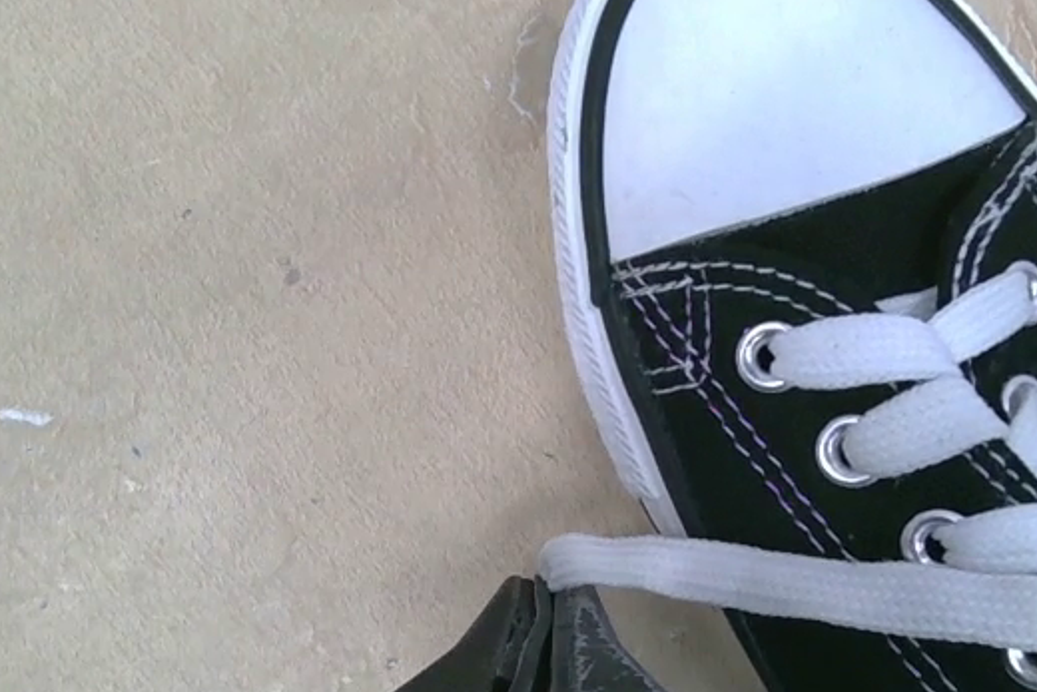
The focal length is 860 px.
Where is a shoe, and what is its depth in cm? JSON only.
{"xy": [892, 413], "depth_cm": 11.2}
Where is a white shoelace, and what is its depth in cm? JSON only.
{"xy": [998, 599], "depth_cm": 9.9}
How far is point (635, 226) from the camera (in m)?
0.121
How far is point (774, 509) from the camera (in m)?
0.119
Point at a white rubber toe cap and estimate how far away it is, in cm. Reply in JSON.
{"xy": [798, 84], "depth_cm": 12.4}
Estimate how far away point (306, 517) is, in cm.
15.2
